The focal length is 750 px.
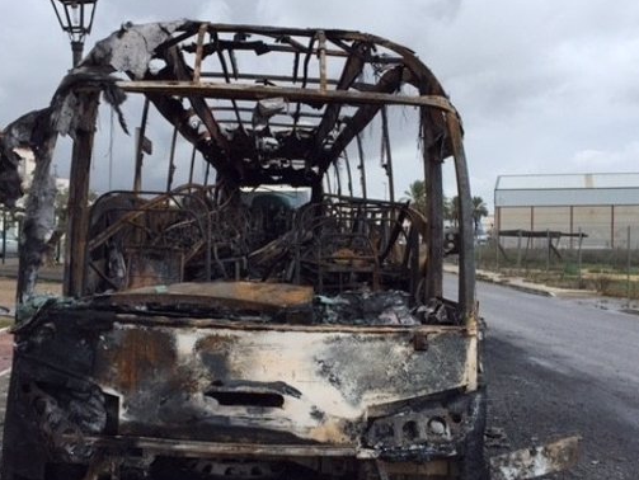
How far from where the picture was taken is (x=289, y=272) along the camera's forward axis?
6.03 meters

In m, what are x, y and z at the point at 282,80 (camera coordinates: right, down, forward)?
(-0.27, -1.18, 5.57)

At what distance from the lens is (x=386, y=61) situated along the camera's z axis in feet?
15.5

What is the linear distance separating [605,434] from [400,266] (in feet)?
7.81

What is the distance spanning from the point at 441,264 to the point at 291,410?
2107mm

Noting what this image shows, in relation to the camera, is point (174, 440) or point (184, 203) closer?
point (174, 440)

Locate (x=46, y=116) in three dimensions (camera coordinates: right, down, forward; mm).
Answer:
(-1541, -699, 4175)

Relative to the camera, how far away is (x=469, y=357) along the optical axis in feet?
12.1

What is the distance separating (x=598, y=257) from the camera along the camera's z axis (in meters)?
39.6

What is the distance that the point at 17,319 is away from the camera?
3.80 m

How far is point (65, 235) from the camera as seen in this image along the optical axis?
4.62 metres

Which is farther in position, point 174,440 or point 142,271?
point 142,271

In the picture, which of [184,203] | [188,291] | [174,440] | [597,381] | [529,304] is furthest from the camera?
[529,304]

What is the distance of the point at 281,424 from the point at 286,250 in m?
2.75

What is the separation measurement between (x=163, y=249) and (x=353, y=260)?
60.5 inches

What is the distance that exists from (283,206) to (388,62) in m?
4.23

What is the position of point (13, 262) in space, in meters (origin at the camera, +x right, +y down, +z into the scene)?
(-12.04, 0.87, 29.03)

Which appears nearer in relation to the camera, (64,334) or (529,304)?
(64,334)

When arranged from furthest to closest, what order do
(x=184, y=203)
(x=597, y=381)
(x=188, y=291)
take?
(x=597, y=381)
(x=184, y=203)
(x=188, y=291)

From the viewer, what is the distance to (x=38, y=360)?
3.62 meters

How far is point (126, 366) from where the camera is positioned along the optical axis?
349 centimetres

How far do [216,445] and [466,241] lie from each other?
5.98 ft

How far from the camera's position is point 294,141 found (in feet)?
24.7
